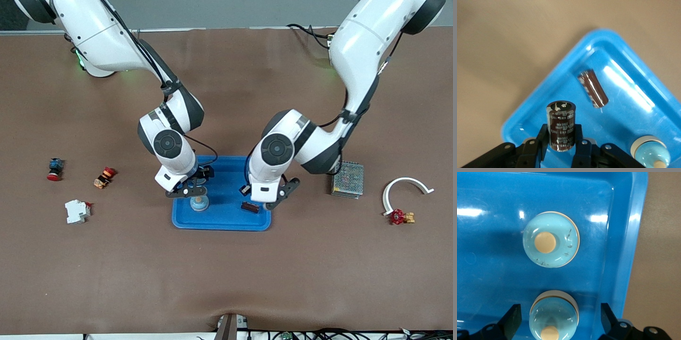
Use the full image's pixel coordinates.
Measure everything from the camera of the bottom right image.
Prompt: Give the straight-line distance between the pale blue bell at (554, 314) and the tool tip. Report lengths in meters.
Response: Around 0.015 m, I'd say.

